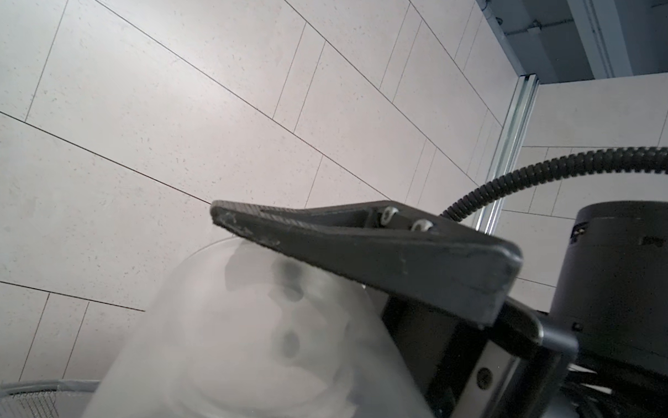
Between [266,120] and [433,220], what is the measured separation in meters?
0.343

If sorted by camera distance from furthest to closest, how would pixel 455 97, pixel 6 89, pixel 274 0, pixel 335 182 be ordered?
pixel 455 97, pixel 335 182, pixel 274 0, pixel 6 89

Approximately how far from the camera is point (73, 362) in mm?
330

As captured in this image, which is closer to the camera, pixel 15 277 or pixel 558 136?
pixel 15 277

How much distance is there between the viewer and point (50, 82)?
0.299 metres

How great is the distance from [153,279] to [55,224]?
0.113m

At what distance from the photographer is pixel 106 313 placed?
1.136 feet

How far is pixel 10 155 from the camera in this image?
0.936 feet

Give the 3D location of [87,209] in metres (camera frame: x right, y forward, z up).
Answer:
(-0.243, 0.325, 0.000)

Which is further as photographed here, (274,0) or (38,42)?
(274,0)

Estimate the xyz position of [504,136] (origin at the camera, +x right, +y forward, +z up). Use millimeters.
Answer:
(346, 888, 140)

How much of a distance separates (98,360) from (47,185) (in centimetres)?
17.9

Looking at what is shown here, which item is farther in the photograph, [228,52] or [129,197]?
[228,52]

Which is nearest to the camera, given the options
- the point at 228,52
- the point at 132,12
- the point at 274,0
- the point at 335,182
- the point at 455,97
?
the point at 132,12

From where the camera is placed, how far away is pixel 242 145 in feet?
1.440

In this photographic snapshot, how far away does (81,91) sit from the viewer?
1.032ft

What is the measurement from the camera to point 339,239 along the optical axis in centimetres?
12.3

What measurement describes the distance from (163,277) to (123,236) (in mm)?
63

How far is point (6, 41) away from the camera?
0.283 meters

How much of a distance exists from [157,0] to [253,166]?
0.636 ft

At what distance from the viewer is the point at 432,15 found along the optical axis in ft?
2.169

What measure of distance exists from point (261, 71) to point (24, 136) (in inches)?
10.23

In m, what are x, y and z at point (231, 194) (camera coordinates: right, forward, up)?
(-0.127, 0.437, 0.016)
